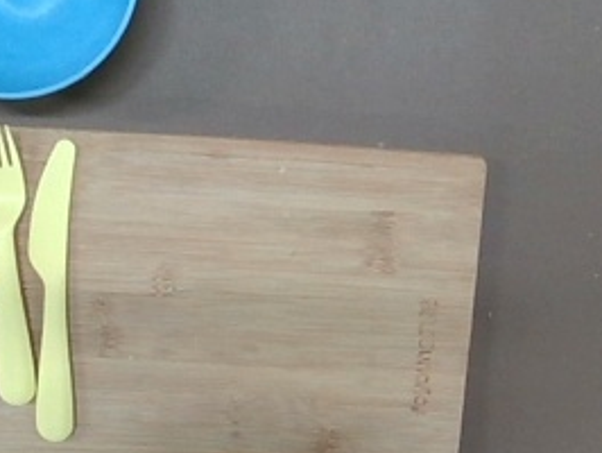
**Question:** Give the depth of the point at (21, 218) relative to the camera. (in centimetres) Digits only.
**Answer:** 49.2

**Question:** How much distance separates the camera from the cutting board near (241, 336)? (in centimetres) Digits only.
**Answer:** 50.5

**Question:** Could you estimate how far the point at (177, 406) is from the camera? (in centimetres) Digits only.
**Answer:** 51.0

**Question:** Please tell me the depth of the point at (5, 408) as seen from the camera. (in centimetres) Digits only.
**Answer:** 50.6

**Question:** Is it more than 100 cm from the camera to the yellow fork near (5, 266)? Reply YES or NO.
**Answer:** NO

